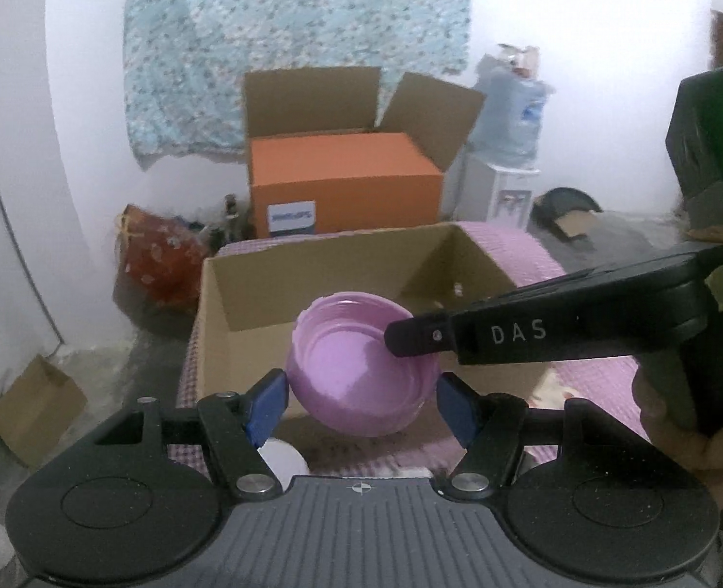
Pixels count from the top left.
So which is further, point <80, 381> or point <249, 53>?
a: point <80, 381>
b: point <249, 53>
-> b
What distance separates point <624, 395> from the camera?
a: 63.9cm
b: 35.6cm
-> b
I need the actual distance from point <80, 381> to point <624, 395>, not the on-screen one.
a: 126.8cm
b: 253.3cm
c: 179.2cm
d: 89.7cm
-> a
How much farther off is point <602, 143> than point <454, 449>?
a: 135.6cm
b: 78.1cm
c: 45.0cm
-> a
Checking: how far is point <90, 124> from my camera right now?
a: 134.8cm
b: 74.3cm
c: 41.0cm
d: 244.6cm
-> b
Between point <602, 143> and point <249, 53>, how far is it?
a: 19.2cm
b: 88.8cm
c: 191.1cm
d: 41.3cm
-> c
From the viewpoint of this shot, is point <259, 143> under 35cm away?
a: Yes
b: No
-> b
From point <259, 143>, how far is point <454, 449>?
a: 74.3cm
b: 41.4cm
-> a
